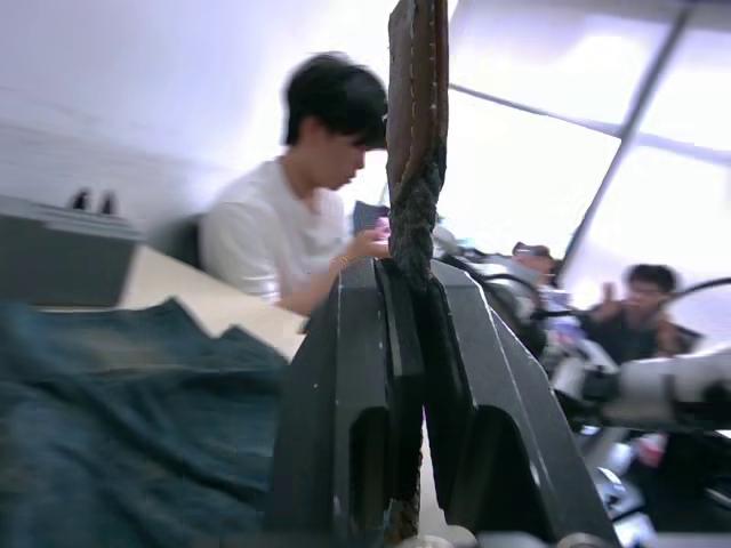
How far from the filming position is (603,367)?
40.7 cm

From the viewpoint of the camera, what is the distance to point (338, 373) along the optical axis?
0.061 meters

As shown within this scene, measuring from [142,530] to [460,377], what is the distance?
32.7cm

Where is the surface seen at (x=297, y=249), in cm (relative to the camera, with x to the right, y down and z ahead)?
(-14.2, -4.4, 93.7)

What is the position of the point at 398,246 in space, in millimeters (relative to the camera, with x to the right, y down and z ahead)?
(6, -4, 81)

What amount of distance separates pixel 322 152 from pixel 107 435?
64.6 centimetres

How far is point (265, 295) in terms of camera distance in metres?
0.827

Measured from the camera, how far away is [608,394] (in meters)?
0.393

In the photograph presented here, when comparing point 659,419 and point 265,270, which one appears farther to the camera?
point 265,270

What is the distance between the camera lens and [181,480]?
0.344 metres

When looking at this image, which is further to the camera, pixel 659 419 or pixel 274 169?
pixel 274 169

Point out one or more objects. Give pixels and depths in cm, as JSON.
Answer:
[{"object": "braid", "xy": [417, 137], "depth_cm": 7.7}]

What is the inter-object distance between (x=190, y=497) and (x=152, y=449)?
2.15 inches

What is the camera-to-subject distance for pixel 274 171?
0.907m

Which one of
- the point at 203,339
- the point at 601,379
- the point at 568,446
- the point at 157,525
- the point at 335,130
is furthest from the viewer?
the point at 335,130

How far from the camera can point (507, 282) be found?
37.3 cm

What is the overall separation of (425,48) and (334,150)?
82.7 centimetres

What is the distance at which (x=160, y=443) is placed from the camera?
366 millimetres
